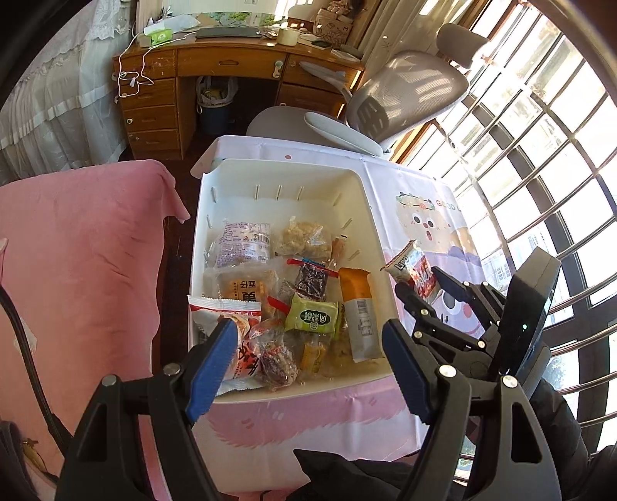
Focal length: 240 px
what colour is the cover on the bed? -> pink
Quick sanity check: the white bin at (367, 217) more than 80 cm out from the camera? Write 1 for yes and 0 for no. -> 0
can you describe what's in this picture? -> a black robot gripper holds up a small packet beside a container of packaged foods, in a room with a bed, a desk and a big barred window.
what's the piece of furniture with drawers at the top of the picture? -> a wooden desk
